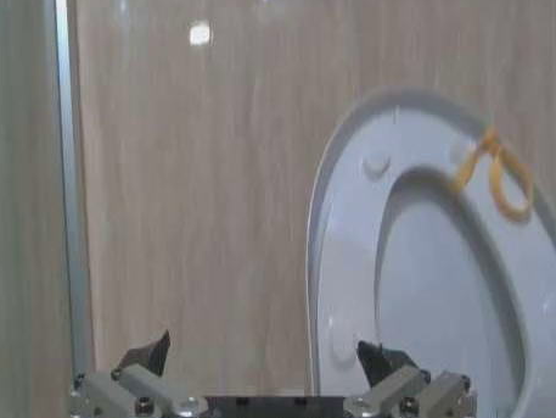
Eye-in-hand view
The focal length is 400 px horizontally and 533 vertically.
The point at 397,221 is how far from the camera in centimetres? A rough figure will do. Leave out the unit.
63
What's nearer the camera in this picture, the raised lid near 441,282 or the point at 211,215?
raised lid near 441,282
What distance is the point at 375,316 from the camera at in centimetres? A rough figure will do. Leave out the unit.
55
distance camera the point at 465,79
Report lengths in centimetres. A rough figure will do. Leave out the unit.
92
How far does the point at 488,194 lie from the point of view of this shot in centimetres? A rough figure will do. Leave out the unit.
60
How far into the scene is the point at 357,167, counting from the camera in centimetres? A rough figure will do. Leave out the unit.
60
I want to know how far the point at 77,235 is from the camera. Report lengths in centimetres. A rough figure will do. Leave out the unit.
73
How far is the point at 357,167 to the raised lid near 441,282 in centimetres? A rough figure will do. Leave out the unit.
19
